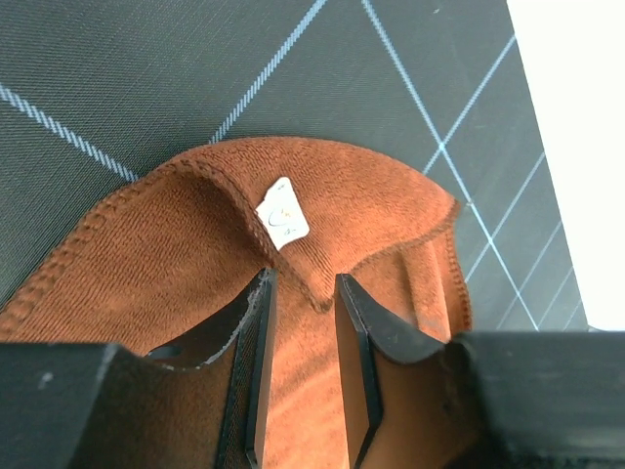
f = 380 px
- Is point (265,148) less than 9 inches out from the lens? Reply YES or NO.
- YES
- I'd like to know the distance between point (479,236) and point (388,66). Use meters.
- 0.151 meters
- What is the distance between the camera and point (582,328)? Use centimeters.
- 55.5 centimeters
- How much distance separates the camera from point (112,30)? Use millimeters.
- 104 millimeters
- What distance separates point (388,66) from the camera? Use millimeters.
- 170 millimeters
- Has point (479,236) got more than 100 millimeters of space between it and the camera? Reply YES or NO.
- YES
